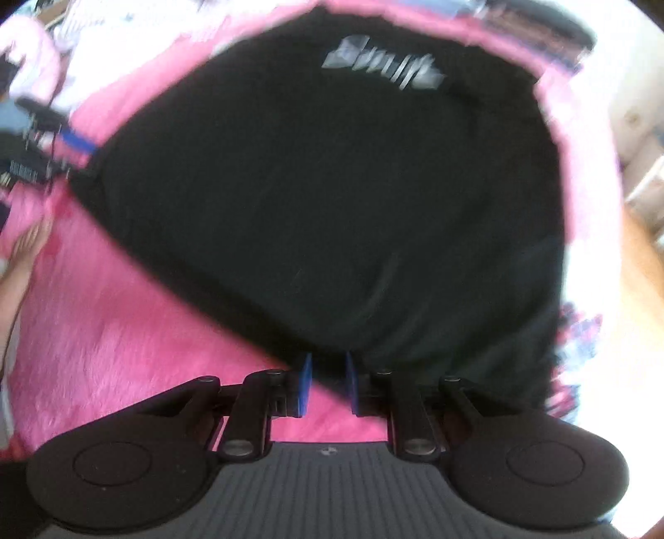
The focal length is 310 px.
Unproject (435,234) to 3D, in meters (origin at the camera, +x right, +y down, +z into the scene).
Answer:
(0.077, -0.036, 0.216)

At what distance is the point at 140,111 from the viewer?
0.302 m

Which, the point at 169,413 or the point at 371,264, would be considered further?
the point at 371,264

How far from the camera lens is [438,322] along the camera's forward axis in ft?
0.618

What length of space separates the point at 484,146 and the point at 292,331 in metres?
0.247

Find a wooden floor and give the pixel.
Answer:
[639,257]

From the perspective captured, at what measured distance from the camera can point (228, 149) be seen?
263 mm

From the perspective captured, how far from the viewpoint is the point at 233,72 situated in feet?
1.073

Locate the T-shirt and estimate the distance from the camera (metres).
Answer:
(332, 199), 0.232 metres

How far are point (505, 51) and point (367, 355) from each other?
64.6cm

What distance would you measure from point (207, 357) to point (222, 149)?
193 mm

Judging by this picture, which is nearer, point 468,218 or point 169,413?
point 169,413

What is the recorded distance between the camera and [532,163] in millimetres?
244

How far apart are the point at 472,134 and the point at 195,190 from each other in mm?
270

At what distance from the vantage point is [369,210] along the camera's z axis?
22.6 cm

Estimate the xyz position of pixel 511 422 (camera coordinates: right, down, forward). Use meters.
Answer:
(0.043, 0.033, 0.059)

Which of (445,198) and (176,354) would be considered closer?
(176,354)

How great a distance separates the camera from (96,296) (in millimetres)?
205

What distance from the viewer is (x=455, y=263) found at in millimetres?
205
